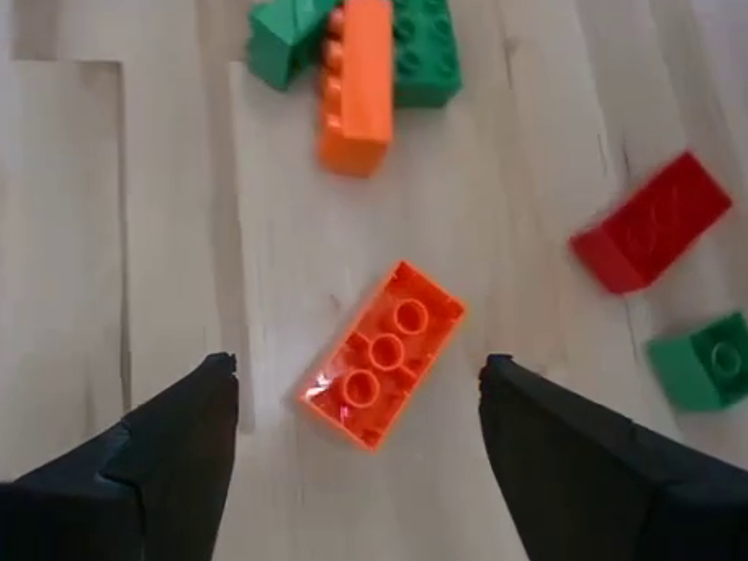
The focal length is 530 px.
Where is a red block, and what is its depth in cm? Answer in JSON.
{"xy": [650, 223], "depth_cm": 21.8}
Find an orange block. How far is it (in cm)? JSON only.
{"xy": [382, 354], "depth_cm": 19.3}
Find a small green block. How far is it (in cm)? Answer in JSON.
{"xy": [711, 360], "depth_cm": 21.1}
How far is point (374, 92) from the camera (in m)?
0.20
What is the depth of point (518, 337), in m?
0.22
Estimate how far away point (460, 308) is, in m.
0.19
